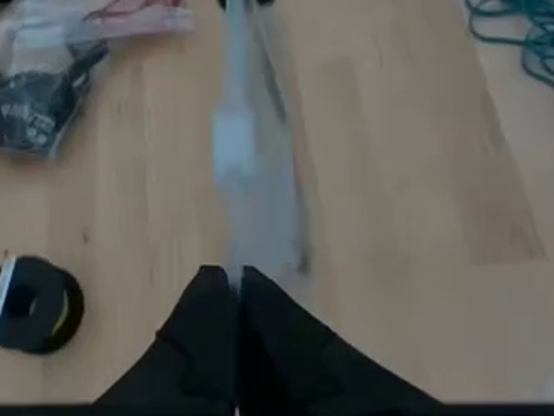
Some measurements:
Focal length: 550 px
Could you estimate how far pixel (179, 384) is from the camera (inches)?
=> 2.4 in.
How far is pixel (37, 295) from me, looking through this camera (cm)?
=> 36.4 cm.
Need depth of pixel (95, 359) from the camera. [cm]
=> 37.5 cm.
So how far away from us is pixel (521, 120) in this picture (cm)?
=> 39.9 cm.
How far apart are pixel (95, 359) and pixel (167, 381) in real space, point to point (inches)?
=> 13.6 in.
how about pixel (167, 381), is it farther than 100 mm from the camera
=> No.
